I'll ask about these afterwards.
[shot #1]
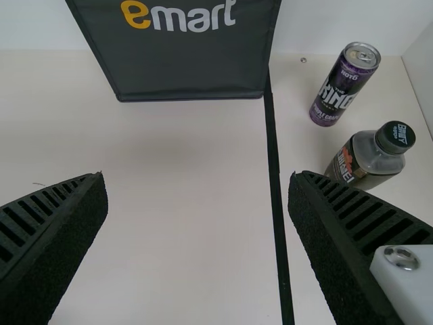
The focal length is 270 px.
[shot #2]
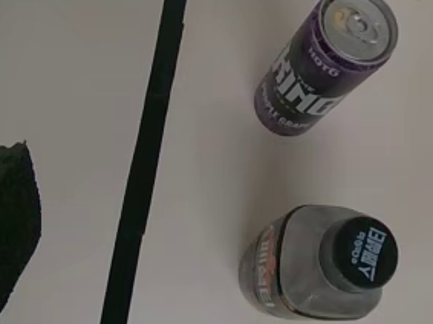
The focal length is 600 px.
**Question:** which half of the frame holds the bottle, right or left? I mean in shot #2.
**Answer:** right

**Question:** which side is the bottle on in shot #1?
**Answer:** right

